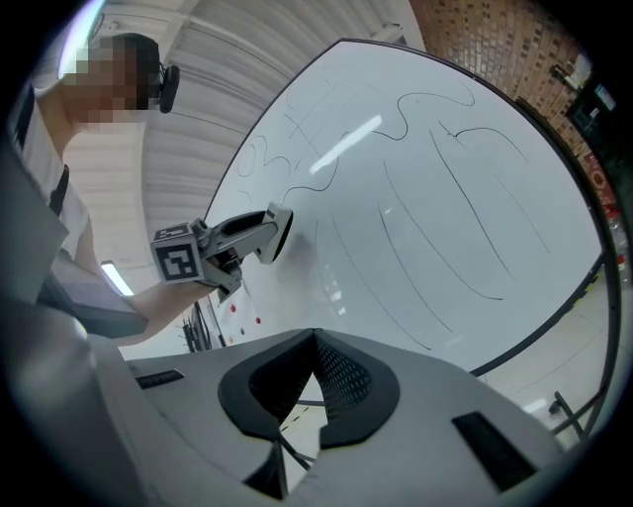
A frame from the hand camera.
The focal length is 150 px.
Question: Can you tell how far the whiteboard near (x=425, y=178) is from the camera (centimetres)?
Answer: Close to 18.7 centimetres.

